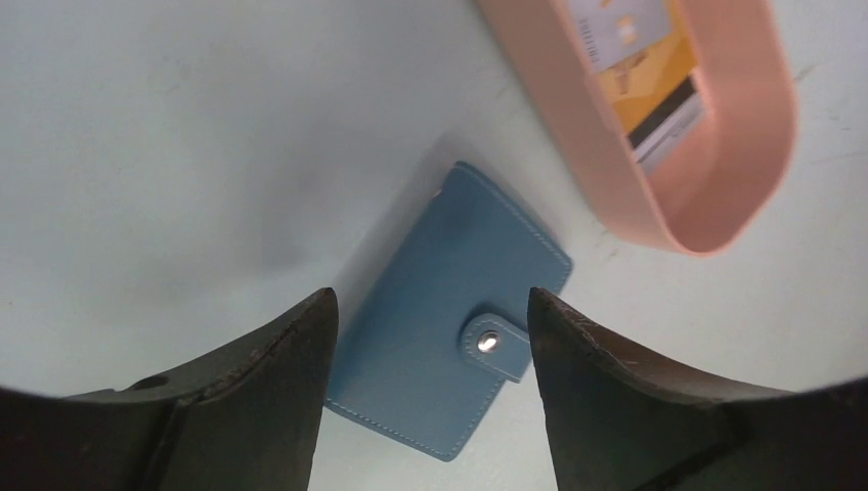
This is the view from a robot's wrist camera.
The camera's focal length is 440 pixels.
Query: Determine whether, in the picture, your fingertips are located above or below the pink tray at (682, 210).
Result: below
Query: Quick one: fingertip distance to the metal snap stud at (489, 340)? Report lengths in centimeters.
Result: 4.2
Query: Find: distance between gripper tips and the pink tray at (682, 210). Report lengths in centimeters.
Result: 15.2
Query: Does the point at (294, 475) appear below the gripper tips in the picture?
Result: yes
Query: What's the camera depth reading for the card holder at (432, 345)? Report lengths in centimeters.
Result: 17.1
